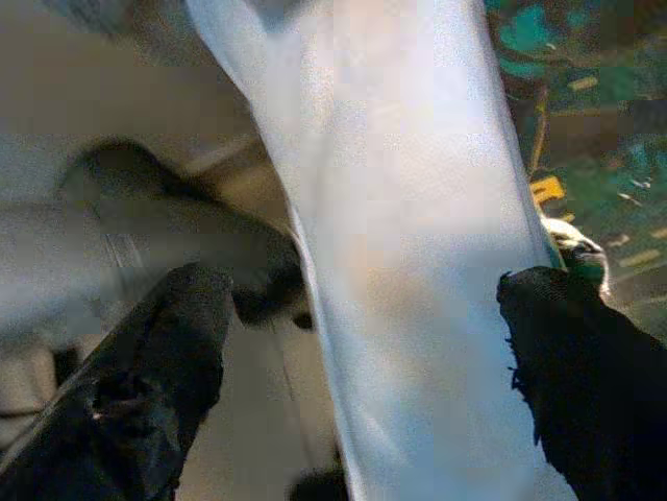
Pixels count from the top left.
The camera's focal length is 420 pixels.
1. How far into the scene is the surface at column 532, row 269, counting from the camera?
3.8in.
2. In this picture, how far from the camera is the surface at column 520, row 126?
5.4in.
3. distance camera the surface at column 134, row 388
2.5in.
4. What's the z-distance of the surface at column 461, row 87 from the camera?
5.6in.
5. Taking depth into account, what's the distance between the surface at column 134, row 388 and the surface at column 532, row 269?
3.3in.
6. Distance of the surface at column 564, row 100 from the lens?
5.4in.
